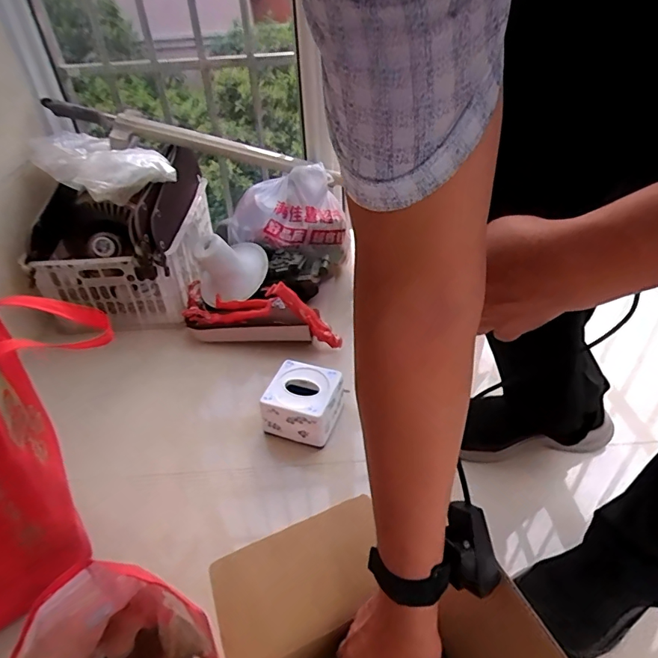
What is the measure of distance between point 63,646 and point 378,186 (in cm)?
55.7

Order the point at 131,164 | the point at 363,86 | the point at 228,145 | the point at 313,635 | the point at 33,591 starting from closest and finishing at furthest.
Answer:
the point at 363,86, the point at 313,635, the point at 33,591, the point at 131,164, the point at 228,145

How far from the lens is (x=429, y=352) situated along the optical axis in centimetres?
29.3

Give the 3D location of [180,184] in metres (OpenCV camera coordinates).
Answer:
(-0.333, -0.324, 1.034)

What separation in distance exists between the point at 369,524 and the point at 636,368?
0.985m

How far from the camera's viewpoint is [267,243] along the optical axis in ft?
3.347

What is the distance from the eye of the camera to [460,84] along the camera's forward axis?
19.2 cm

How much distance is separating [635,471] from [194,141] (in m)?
1.439

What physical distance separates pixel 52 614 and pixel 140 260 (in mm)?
564

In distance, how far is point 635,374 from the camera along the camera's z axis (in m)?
1.164

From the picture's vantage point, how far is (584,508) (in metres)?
1.359

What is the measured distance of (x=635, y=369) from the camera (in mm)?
1163

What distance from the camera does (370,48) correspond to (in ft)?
0.609

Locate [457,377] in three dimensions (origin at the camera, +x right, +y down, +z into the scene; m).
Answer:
(0.087, 0.033, 0.313)

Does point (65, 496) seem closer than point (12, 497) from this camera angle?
No

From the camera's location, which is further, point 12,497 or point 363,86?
point 12,497

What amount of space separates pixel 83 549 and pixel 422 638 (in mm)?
441

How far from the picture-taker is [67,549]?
56.5 cm

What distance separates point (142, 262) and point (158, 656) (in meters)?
0.610

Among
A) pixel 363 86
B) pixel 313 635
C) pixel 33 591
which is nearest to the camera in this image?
pixel 363 86

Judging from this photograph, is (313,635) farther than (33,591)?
No

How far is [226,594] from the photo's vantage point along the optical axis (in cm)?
46.4

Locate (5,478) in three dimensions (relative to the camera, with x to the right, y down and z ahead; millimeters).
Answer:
(-337, 156, 481)
